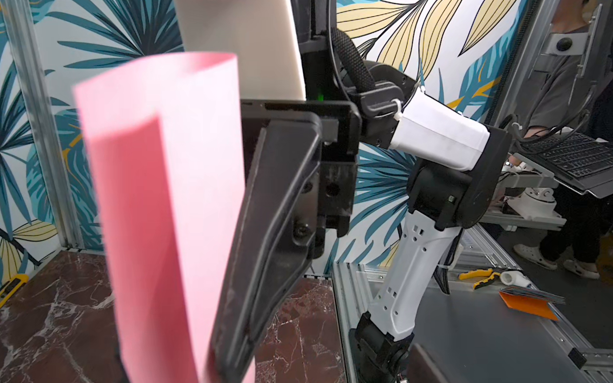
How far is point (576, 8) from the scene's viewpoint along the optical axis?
0.618 metres

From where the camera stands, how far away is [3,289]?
60.9 centimetres

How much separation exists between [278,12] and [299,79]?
0.028 metres

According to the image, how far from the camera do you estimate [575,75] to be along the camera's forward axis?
2.010ft

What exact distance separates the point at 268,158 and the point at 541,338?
0.919 meters

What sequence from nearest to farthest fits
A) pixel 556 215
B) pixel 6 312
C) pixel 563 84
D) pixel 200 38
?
1. pixel 200 38
2. pixel 6 312
3. pixel 563 84
4. pixel 556 215

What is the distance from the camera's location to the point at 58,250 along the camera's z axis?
0.759 metres

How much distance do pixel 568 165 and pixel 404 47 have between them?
399mm

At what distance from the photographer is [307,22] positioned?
18.4 centimetres

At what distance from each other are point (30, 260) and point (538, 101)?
121.3 cm

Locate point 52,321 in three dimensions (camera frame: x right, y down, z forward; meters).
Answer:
(-0.515, 0.245, 0.570)

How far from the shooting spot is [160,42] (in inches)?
23.84

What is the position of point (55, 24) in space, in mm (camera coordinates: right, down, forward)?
(-527, -328, 587)

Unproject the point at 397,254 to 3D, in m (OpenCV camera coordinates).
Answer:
(0.141, 0.093, 0.479)

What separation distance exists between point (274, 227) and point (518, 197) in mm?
1503

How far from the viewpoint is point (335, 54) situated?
0.681 ft

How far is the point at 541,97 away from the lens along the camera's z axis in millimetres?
667

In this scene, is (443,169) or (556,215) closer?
(443,169)

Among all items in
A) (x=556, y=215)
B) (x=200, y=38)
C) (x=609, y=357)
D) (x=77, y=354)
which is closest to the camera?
(x=200, y=38)

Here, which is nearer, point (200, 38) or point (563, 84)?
point (200, 38)

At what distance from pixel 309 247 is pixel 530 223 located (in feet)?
4.580

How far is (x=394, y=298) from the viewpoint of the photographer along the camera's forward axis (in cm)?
48.3

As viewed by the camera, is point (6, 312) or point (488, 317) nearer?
point (6, 312)
